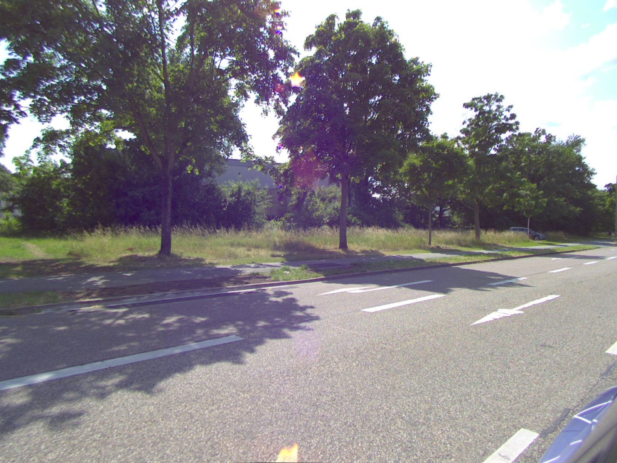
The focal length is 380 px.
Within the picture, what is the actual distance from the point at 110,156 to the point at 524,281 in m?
25.2

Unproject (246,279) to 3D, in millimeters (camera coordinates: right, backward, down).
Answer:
(-1691, -10413, 1265)

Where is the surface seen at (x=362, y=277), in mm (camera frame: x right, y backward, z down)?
(1664, -12119, 1393)

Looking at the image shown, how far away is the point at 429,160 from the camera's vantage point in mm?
28552

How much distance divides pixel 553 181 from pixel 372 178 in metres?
27.1

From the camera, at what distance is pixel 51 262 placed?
1231 centimetres

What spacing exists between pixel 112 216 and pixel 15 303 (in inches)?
827

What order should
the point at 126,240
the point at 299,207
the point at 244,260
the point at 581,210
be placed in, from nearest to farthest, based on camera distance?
the point at 244,260 → the point at 126,240 → the point at 299,207 → the point at 581,210

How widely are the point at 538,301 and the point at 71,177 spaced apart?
94.8 feet

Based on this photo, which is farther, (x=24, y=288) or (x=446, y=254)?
(x=446, y=254)

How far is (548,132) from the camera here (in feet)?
195

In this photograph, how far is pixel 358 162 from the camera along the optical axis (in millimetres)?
18009

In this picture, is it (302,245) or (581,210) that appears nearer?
(302,245)

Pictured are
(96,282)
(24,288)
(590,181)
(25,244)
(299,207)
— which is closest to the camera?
(24,288)

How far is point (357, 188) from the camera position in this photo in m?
43.3

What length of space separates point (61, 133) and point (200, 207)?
17086mm

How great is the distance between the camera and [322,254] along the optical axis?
18.2m

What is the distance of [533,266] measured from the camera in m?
17.4

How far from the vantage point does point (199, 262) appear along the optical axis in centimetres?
1344

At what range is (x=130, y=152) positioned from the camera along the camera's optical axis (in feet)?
91.4

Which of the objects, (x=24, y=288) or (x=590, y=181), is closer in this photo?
(x=24, y=288)

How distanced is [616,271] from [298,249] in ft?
42.6

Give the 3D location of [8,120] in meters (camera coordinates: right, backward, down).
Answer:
(-8.89, -10.67, -3.15)
